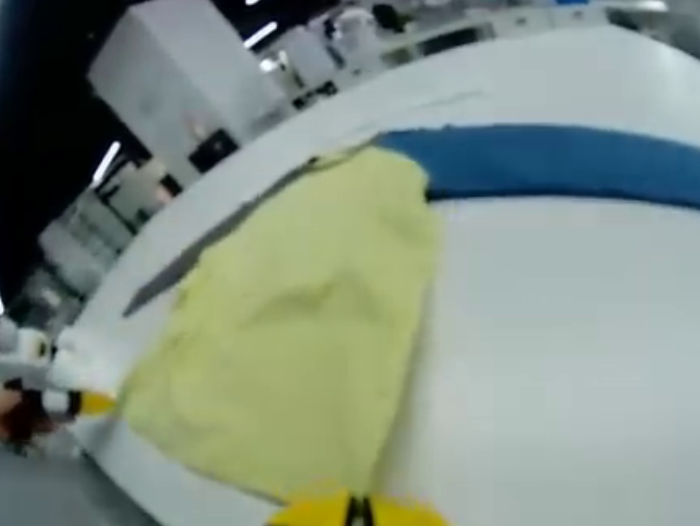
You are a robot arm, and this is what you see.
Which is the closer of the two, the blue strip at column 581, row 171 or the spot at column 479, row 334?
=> The spot at column 479, row 334
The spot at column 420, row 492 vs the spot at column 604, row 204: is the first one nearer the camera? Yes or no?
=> Yes
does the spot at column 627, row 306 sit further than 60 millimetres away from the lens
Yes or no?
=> Yes
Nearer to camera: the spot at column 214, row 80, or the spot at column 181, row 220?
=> The spot at column 181, row 220
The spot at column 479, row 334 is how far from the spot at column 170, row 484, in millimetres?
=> 226 millimetres
